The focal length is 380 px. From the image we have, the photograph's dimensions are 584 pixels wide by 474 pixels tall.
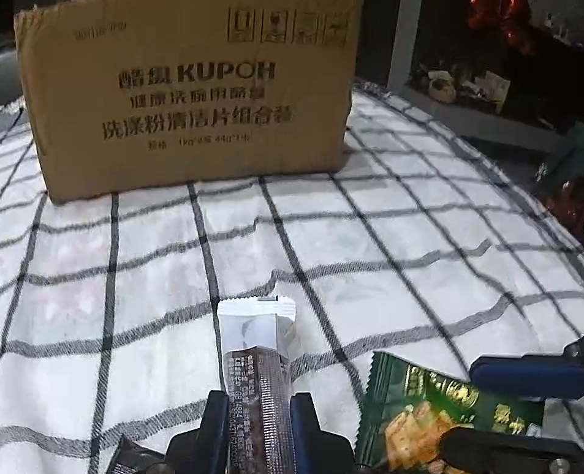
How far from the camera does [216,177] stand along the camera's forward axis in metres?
0.282

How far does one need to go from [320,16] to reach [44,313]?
24.9 cm

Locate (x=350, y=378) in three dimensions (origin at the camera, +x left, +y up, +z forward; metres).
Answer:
(-0.027, -0.062, 0.158)

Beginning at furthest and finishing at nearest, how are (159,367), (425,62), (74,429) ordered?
(425,62), (159,367), (74,429)

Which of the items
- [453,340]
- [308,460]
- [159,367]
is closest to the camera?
[308,460]

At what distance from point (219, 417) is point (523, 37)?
2842 mm

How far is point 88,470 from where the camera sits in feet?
0.355

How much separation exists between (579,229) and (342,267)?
19.51 inches

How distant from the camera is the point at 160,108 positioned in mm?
233

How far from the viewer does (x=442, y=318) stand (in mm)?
194

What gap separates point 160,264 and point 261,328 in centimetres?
9.5

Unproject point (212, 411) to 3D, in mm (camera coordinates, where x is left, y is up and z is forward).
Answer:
(23, -50, 98)

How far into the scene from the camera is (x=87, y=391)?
0.137 meters

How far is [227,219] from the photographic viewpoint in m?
0.246

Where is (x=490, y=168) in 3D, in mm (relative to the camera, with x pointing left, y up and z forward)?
(-225, 87, 383)

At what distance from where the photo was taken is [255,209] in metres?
0.260

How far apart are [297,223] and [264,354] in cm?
13.6

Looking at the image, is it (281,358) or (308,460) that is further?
(281,358)

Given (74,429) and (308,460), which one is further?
(74,429)

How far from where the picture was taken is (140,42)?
20.1cm

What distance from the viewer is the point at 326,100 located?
0.267 metres

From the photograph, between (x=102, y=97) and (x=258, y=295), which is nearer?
(x=258, y=295)

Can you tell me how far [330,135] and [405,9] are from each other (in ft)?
8.549
